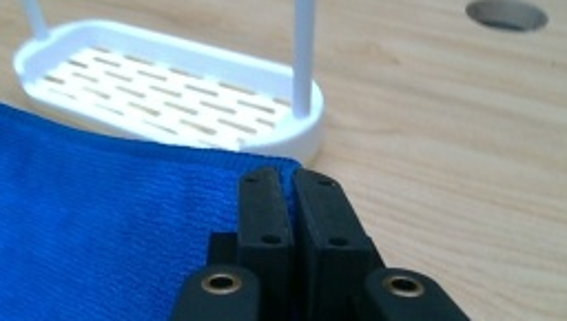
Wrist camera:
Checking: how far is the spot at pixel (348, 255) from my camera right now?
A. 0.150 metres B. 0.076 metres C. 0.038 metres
B
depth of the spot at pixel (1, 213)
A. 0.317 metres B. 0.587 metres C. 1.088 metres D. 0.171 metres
D
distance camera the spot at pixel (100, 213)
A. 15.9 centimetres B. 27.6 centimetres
A
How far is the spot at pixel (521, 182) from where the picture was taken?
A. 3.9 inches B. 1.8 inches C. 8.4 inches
C
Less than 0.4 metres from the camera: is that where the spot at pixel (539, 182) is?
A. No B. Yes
B
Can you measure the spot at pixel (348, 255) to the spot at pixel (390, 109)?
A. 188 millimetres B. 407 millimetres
A
